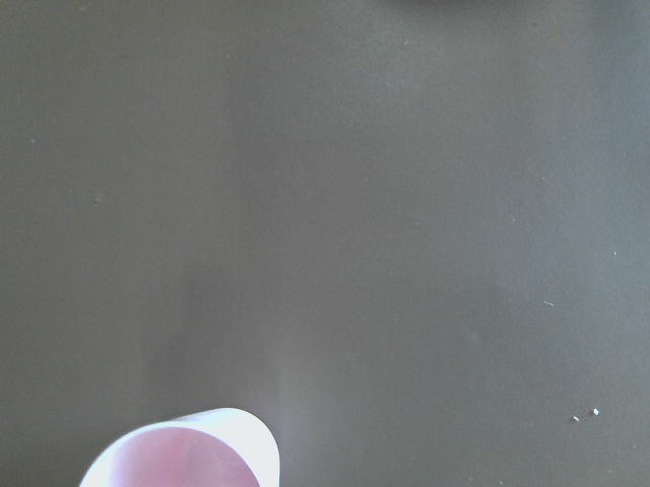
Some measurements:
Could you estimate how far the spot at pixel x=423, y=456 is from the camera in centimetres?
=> approximately 25.1 centimeters
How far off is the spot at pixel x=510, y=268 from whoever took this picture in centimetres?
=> approximately 26.3 centimeters
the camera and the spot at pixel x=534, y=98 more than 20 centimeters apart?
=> yes
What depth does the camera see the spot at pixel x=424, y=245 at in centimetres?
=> approximately 26.8 centimeters
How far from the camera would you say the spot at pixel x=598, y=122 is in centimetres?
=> approximately 27.3 centimeters
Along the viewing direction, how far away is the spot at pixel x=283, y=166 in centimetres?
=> approximately 27.9 centimeters
